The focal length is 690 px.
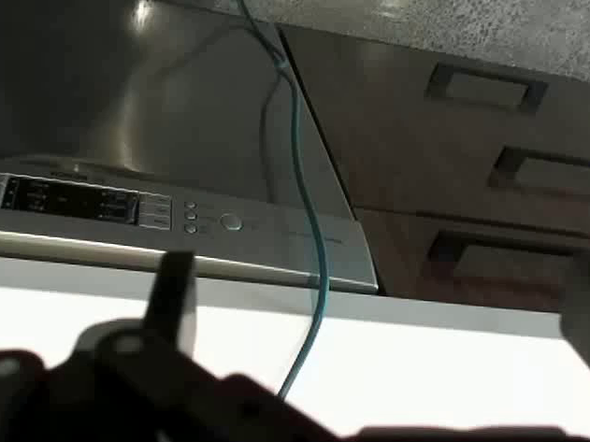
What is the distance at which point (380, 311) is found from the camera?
0.607 metres

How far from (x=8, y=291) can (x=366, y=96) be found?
68.7 centimetres

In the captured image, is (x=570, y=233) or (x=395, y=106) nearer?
(x=570, y=233)

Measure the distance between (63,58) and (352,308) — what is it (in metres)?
0.555

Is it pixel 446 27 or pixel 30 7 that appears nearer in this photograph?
pixel 30 7

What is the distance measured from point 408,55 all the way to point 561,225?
0.558 m

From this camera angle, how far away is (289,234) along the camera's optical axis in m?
0.669

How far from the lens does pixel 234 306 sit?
1.857 ft

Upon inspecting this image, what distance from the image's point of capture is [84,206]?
613 mm

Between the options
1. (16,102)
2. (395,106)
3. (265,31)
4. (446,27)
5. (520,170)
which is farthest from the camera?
(446,27)

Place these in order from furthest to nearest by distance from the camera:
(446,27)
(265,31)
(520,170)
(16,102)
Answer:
(446,27) > (265,31) > (520,170) > (16,102)

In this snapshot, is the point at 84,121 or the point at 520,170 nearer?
the point at 84,121

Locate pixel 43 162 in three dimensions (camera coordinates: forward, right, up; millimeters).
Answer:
(674, -254, 59)

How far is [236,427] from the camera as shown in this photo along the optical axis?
0.088 meters

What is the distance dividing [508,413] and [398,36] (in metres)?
0.888

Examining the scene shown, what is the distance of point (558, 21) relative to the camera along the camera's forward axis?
4.673ft

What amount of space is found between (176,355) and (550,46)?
1.497m

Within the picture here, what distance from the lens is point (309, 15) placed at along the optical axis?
1321 millimetres

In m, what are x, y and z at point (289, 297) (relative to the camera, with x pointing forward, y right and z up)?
(0.595, -0.006, -0.066)

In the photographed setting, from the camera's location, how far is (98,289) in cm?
56.0

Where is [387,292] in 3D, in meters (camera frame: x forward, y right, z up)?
(0.664, 0.087, -0.068)

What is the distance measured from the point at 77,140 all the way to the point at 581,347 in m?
0.656

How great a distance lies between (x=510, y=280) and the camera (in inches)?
29.39
